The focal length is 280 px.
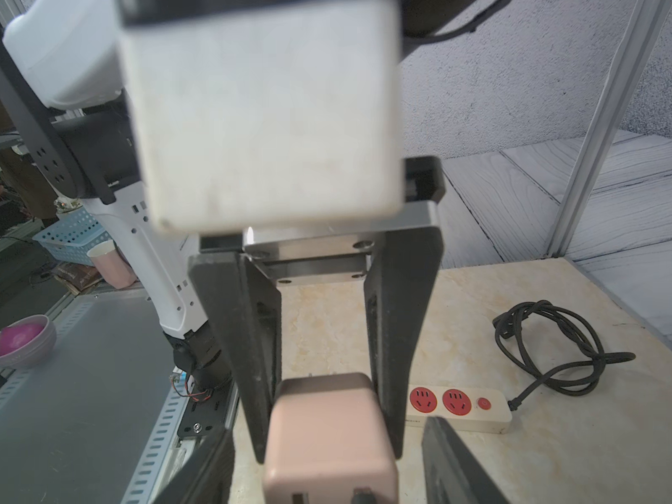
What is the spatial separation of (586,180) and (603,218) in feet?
0.29

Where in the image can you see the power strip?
(458, 420)

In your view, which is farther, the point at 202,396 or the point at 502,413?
the point at 202,396

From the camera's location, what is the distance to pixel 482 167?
25.15 inches

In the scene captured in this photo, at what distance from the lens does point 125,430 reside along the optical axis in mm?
415

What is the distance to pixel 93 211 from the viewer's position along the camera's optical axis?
284 mm

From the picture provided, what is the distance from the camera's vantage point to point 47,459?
38.7cm

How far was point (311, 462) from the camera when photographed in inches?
3.18

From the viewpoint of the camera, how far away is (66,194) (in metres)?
0.27

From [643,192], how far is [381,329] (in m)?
0.72

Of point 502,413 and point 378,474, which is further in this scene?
point 502,413

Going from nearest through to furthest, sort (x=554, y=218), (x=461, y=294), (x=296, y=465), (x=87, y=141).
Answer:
(x=296, y=465), (x=87, y=141), (x=461, y=294), (x=554, y=218)

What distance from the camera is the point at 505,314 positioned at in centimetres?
49.3

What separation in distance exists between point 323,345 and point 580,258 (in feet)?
1.96

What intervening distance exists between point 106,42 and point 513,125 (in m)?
0.66

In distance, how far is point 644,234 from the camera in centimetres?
56.2

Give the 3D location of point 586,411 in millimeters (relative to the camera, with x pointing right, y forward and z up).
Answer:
(345, 408, -207)

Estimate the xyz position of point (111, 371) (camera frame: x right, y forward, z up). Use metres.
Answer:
(-0.448, 0.511, -0.221)
